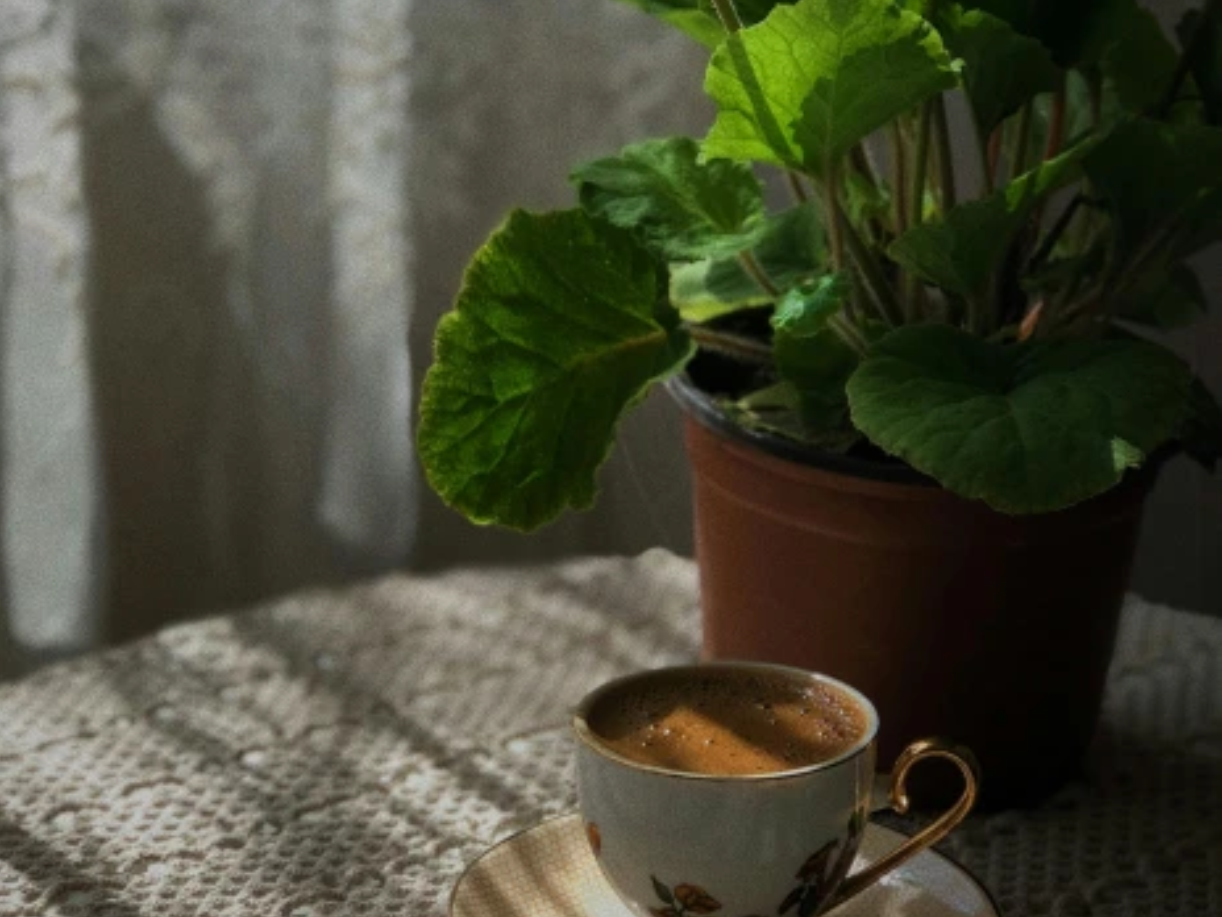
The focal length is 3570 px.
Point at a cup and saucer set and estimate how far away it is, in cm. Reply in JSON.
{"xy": [733, 881], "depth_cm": 76.9}
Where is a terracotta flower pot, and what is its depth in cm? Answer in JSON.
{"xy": [915, 594], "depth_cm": 87.2}
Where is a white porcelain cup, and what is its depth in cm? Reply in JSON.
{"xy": [741, 839], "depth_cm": 76.6}
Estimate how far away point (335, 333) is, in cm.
126.4
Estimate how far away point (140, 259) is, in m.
1.228
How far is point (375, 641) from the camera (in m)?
1.019
